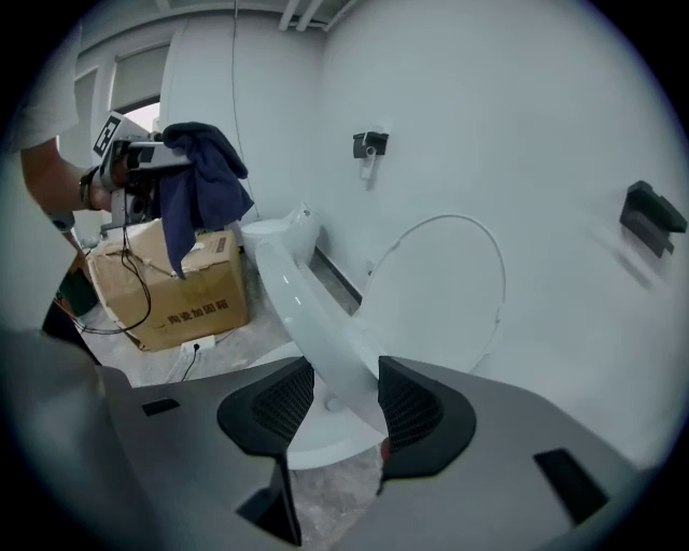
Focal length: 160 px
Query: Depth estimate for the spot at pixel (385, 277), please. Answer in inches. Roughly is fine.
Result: 18 inches
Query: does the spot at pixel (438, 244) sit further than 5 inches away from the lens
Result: yes
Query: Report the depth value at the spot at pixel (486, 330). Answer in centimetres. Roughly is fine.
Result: 24 centimetres
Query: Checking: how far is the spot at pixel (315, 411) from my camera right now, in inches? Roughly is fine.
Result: 20 inches
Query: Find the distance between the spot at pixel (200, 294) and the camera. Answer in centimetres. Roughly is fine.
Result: 65 centimetres
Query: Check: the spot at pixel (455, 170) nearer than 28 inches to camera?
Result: yes
